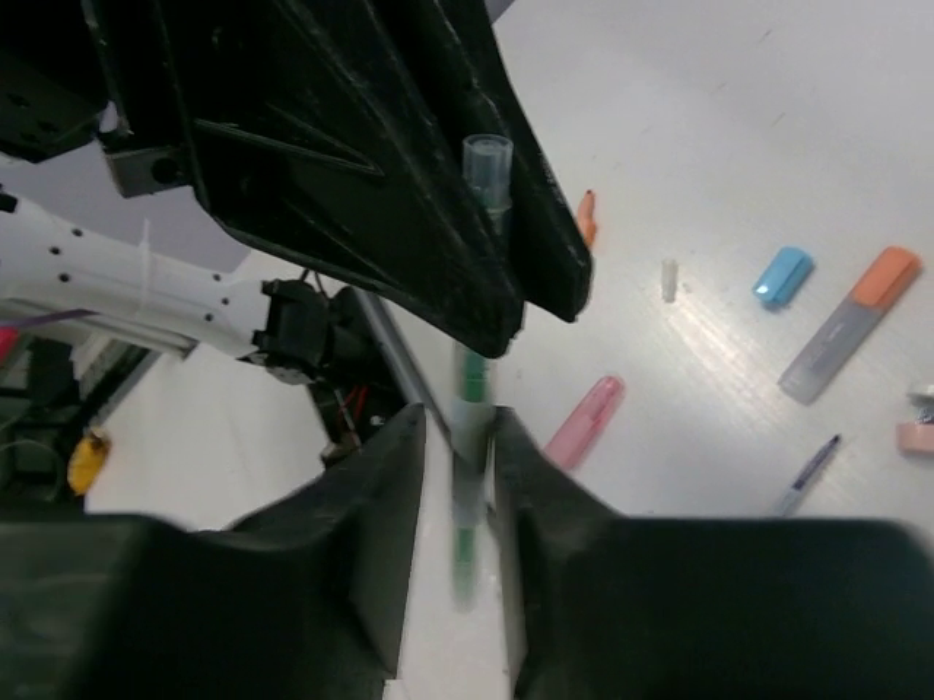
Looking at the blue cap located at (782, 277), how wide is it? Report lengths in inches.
approximately 1.0 inches
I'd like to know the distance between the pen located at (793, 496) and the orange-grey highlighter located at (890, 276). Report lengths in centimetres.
approximately 15.6 centimetres
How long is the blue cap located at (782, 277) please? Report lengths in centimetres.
approximately 4.5 centimetres
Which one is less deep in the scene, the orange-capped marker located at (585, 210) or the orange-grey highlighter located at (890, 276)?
the orange-grey highlighter
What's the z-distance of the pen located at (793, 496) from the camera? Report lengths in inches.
approximately 14.6 inches
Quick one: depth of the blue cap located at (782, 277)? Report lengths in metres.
approximately 0.403 metres
